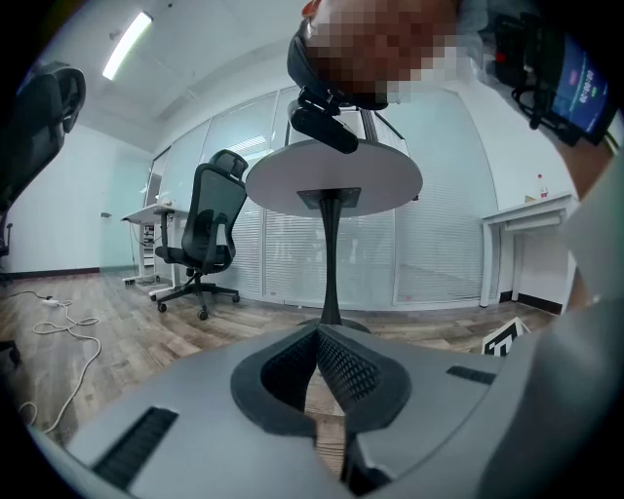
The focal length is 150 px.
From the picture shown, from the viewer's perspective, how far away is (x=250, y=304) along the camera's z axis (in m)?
1.127

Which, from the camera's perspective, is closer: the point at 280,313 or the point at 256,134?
the point at 280,313

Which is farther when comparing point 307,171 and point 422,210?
point 422,210

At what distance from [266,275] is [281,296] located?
224 mm

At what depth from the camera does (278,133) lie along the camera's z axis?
3.943 feet

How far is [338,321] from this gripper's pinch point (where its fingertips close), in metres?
0.669

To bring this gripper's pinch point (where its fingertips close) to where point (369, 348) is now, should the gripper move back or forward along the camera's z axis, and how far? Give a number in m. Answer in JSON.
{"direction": "back", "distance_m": 0.042}

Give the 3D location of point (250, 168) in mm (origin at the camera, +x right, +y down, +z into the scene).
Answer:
(-635, -814, 1270)

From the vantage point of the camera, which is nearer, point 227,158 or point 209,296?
point 227,158

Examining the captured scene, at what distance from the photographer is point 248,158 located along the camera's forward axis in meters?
1.277

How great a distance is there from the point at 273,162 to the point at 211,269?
0.872 meters

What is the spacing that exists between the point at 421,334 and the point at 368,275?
54.0 centimetres

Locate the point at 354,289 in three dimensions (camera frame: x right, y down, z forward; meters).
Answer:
(0.304, 0.302, 1.082)

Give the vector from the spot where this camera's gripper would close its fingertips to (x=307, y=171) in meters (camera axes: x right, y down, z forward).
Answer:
(-0.030, -0.306, 0.323)

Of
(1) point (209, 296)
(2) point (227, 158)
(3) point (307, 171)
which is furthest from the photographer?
(1) point (209, 296)

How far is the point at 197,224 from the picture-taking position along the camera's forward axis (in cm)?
82.3

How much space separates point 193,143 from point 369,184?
2.612 meters

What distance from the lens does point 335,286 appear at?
70.8 centimetres

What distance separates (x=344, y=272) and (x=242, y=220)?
40.40 inches

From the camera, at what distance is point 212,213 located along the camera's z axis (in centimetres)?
92.0

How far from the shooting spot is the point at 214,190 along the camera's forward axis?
861mm

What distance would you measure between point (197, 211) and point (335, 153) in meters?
0.934

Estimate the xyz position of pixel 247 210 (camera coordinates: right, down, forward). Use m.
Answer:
(-0.625, -0.377, 1.269)

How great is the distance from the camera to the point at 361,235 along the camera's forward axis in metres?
1.070

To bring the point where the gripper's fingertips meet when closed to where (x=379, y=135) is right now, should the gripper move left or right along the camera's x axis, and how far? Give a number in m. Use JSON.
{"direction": "right", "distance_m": 0.303}

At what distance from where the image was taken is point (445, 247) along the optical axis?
92.5cm

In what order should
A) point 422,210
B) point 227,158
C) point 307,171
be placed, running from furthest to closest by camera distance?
point 422,210 → point 227,158 → point 307,171
